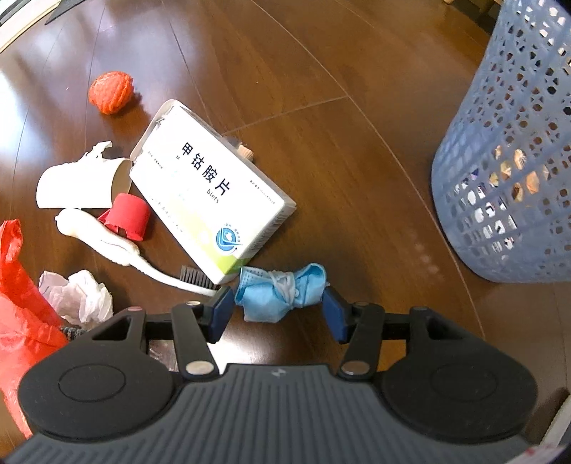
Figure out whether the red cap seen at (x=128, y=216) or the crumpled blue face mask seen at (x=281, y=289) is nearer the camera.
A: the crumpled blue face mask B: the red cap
A

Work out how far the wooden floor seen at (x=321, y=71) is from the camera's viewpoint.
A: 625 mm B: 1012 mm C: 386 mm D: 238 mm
D

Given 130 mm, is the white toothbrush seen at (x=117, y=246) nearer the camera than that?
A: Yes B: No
B

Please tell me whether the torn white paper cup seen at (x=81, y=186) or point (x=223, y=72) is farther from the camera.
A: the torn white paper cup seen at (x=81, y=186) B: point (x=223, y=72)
B

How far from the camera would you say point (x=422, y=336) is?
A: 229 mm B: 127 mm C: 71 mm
C

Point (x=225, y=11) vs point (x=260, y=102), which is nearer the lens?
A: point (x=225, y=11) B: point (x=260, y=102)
B

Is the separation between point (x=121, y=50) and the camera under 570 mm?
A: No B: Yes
B

